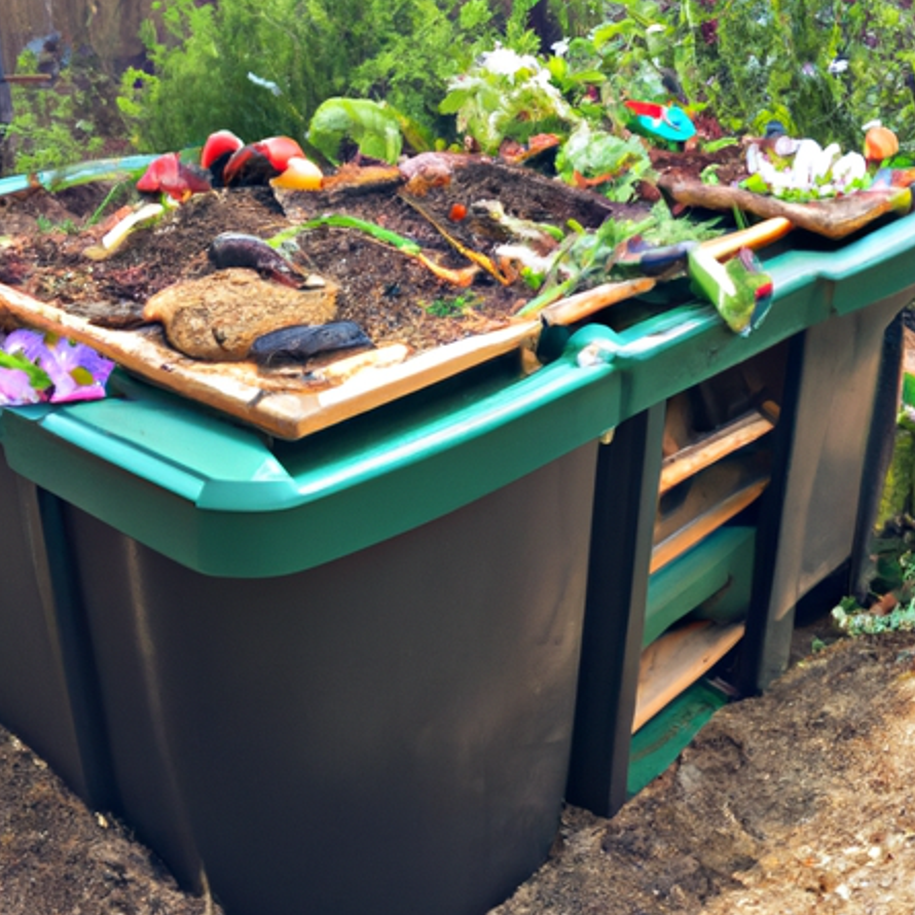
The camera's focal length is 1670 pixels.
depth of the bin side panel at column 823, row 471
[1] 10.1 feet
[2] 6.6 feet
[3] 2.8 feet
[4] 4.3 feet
2

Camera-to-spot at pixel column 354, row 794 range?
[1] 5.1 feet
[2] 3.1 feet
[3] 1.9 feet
1

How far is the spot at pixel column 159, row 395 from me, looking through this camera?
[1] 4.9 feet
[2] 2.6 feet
1

